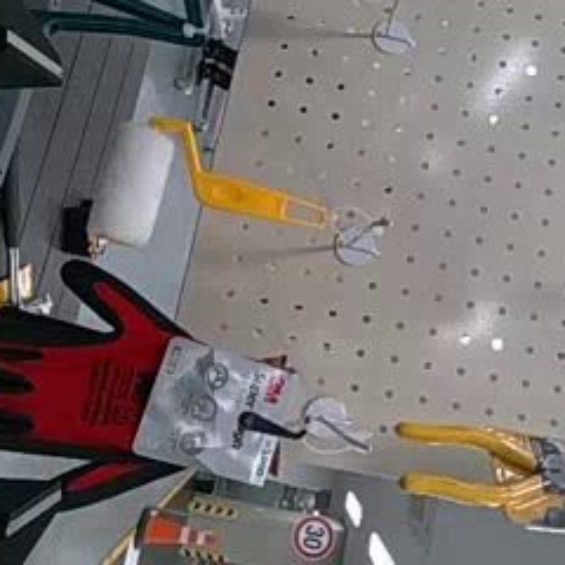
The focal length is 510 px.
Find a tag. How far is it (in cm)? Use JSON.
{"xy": [213, 384], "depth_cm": 32.0}
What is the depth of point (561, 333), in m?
0.442
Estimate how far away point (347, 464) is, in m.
0.413
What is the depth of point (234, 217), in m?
0.434
